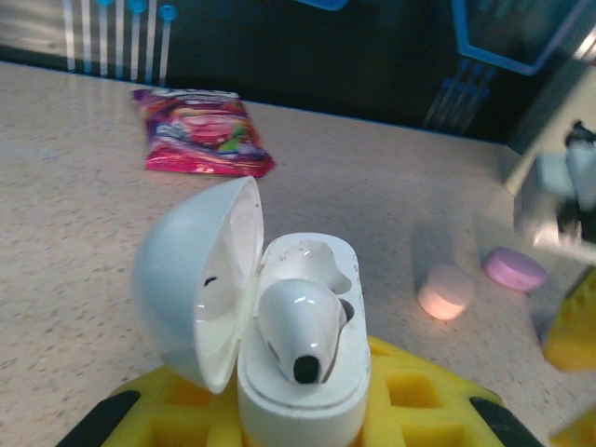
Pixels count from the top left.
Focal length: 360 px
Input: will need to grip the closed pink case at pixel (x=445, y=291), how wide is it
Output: 1.5 inches
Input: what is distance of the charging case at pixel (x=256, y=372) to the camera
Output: 2.0 inches
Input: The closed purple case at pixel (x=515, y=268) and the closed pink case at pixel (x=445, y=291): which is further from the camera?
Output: the closed purple case
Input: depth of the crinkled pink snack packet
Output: 14.1 inches
